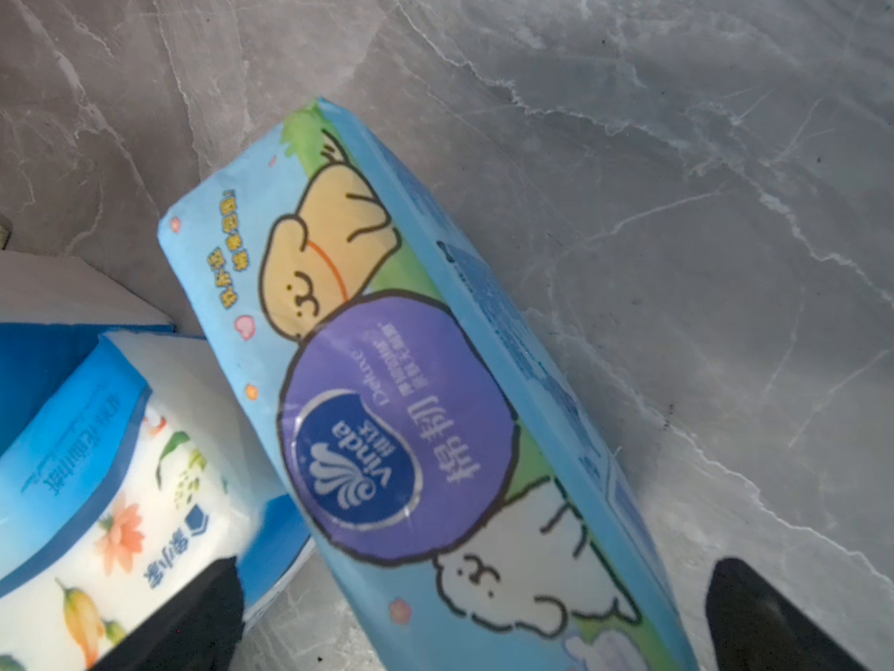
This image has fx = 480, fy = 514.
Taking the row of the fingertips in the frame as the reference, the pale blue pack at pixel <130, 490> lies above it.
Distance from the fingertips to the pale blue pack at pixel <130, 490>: 88 mm.
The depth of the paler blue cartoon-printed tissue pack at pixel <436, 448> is 96 mm.
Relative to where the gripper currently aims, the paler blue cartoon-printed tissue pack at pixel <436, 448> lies 9 mm to the left and 22 mm up.
